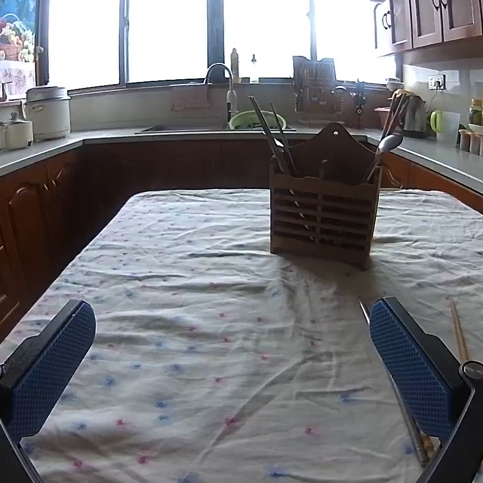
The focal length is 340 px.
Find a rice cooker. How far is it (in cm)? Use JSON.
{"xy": [48, 103], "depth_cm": 155.0}
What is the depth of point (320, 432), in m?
0.192
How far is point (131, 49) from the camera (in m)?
2.145
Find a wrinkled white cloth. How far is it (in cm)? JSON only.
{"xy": [232, 402], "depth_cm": 22.4}
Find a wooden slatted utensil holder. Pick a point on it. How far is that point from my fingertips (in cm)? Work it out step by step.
Where the fingertips would meet: pixel (228, 291), depth ≈ 13.1 cm
Wooden slatted utensil holder: pixel (322, 213), depth ≈ 42.8 cm
Forward = object depth - fingertip depth = 42.8 - 13.1 = 29.7 cm
Right of the fingertips ≈ 12.2 cm
Down from the fingertips ≈ -2.2 cm
Distance = √(forward² + right² + down²) = √(29.7² + 12.2² + (-2.2)²) = 32.2 cm
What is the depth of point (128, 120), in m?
2.089
